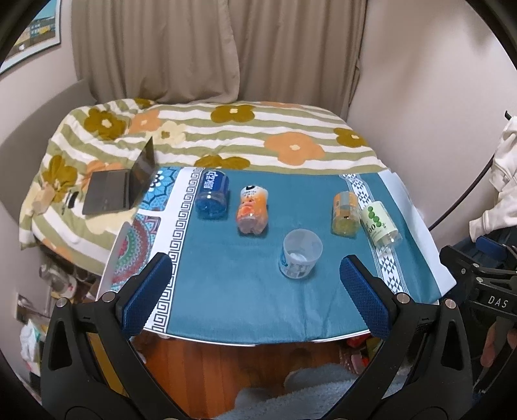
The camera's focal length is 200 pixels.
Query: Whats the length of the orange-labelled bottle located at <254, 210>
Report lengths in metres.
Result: 0.094
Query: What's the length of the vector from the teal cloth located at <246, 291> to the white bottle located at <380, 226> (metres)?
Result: 0.289
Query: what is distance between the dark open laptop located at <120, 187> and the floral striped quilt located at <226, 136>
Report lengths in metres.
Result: 0.561
